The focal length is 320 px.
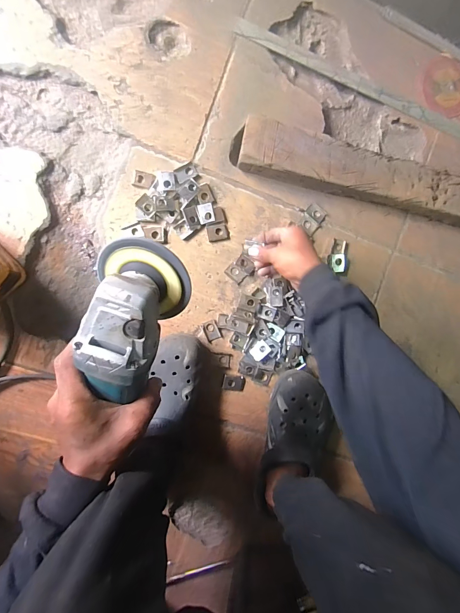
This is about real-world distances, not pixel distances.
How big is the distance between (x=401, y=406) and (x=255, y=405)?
300 mm

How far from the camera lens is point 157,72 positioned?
1.734 ft

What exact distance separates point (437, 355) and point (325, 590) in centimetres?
54.5

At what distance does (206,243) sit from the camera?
552mm

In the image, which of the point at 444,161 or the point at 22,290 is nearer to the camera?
the point at 22,290

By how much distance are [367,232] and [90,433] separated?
55.2 cm

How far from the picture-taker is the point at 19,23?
19.29 inches

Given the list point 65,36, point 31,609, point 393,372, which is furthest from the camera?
point 65,36

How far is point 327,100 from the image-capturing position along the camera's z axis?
0.587m

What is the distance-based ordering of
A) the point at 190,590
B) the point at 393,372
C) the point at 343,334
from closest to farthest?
1. the point at 393,372
2. the point at 343,334
3. the point at 190,590

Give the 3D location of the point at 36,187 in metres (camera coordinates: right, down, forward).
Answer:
(-0.302, -0.186, 0.506)

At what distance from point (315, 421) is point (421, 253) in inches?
14.97

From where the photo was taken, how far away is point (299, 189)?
0.578 meters

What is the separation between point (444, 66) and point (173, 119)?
520mm

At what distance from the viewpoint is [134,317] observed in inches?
10.20

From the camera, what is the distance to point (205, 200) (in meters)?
0.543

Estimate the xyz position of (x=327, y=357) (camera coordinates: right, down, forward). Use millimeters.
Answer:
(117, 62, 390)

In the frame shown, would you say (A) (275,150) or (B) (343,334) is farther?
(A) (275,150)

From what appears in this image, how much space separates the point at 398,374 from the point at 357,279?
30.8cm

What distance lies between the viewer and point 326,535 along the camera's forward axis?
0.280 m

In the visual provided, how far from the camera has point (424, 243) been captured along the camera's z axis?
2.044 ft

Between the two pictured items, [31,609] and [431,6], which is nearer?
[31,609]

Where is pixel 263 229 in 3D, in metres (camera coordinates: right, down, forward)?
(0.059, -0.135, 0.566)
